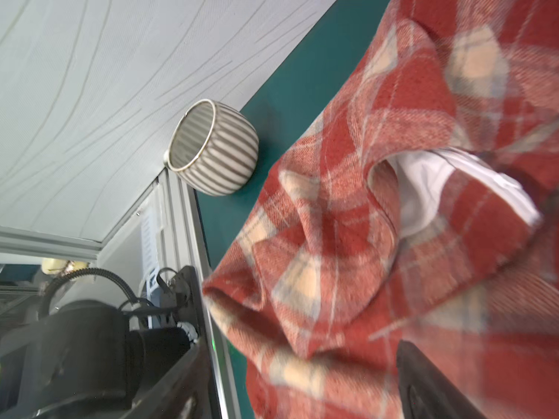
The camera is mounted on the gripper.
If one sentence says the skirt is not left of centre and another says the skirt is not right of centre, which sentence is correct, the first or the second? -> the first
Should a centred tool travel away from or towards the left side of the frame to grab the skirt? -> away from
